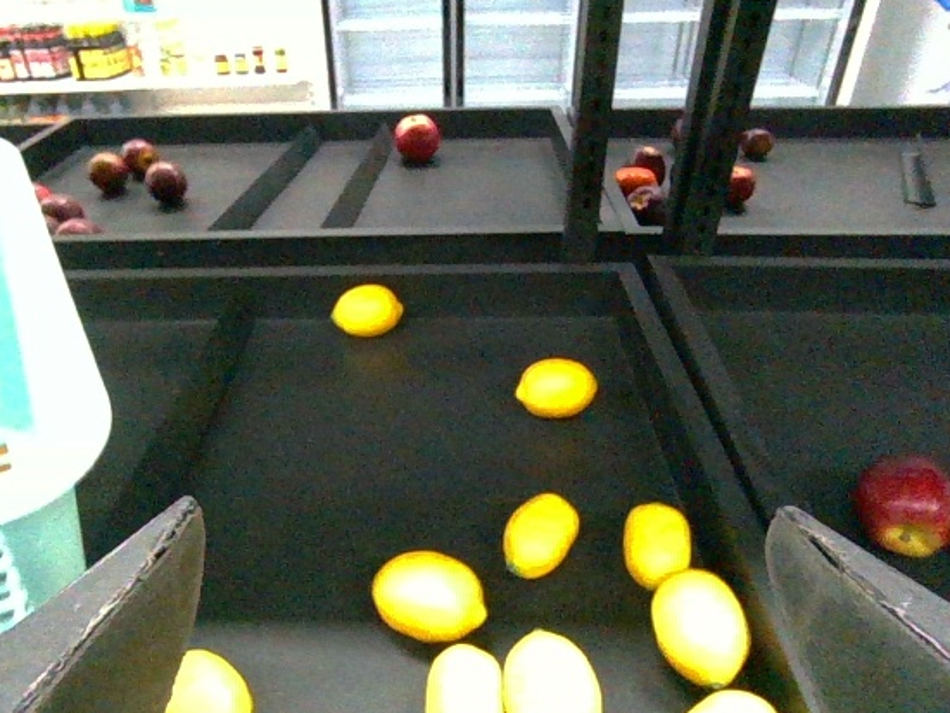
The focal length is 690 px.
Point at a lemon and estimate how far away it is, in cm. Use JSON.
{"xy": [698, 620], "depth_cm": 49.8}
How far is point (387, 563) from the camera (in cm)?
57.6
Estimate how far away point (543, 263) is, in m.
0.941
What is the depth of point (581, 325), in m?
0.947
